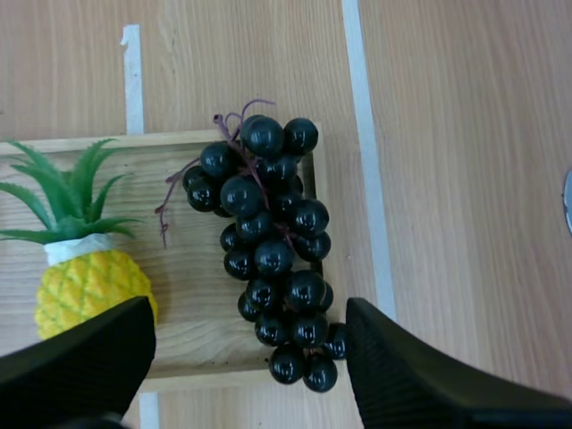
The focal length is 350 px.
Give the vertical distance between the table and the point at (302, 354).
Its height is 4.3 cm.
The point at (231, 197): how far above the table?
It's 6.8 cm up.
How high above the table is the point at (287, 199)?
Its height is 4.4 cm.
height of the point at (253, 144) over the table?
Its height is 6.6 cm.
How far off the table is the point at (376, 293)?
Its height is 0.0 cm.
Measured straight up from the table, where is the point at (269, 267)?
Its height is 5.9 cm.
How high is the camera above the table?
It's 24.1 cm up.
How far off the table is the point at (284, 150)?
Its height is 5.3 cm.
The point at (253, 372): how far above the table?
It's 2.4 cm up.
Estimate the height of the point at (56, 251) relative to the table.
Its height is 5.7 cm.
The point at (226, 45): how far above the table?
Its height is 0.0 cm.
